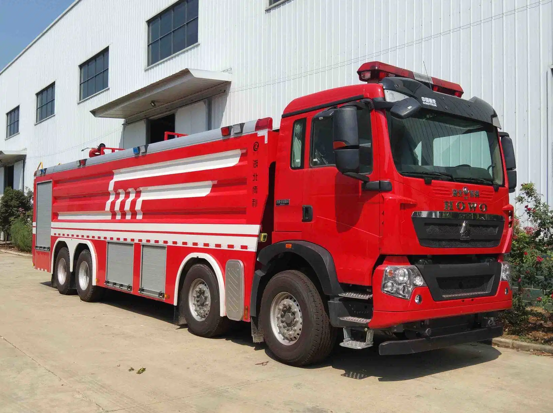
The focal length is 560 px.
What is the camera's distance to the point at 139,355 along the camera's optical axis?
6.86m

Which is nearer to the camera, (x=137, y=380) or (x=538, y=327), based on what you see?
(x=137, y=380)

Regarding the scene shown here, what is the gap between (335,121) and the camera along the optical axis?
5527 millimetres

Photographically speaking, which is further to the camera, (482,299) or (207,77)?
(207,77)

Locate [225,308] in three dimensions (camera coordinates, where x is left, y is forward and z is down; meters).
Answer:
(0.67, 7.34, 1.34)

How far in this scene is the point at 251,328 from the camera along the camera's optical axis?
22.7ft

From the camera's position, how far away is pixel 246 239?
7.04 metres

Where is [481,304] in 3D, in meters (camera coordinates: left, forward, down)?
(-2.20, 6.02, 1.06)

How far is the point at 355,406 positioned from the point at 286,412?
0.63 meters

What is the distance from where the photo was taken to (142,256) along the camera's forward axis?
30.5 feet

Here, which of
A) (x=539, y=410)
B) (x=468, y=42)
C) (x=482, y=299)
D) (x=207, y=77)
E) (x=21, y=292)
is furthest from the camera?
(x=207, y=77)

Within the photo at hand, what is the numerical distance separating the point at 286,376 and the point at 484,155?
3.36 meters

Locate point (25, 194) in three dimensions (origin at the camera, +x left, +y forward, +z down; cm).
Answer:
(1382, 3081, -66)

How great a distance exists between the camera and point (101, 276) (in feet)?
34.8

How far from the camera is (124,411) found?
4848 mm

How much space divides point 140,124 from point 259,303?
49.5 feet

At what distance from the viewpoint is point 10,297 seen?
11.9 m

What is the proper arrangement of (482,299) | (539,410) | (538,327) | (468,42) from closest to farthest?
1. (539,410)
2. (482,299)
3. (538,327)
4. (468,42)

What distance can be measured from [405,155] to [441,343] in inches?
77.1

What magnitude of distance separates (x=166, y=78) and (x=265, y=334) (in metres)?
11.0

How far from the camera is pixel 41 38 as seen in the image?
30938mm

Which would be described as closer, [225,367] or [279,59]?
[225,367]

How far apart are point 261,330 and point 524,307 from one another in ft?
12.5
